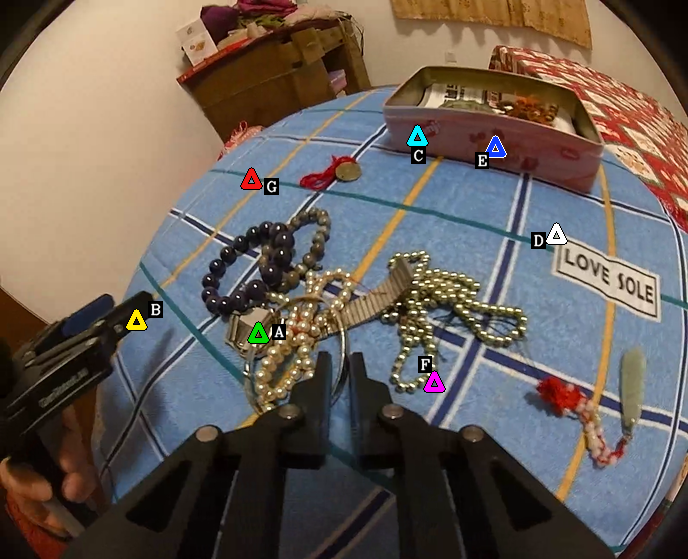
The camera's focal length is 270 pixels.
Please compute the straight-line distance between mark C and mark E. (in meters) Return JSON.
{"result_m": 0.069}
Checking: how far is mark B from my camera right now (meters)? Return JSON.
{"result_m": 0.130}
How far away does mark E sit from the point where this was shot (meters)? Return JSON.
{"result_m": 0.158}
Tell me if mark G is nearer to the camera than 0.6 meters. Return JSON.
{"result": true}
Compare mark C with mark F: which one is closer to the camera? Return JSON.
{"result": "mark F"}
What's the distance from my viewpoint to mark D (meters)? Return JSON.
{"result_m": 0.125}
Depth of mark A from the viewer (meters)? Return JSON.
{"result_m": 0.152}
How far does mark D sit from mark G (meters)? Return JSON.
{"result_m": 0.291}
